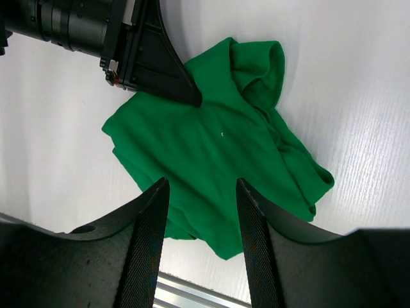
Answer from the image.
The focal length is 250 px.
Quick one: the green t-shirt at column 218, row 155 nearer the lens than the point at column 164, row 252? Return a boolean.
True
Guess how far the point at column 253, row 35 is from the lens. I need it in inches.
That's 10.0 inches.
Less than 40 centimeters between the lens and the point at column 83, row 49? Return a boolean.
True
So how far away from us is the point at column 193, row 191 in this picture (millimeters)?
Estimated at 278 millimeters.
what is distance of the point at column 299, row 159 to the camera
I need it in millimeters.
Its depth is about 242 millimeters.
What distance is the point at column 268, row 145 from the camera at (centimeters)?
About 24.6 centimeters from the camera.
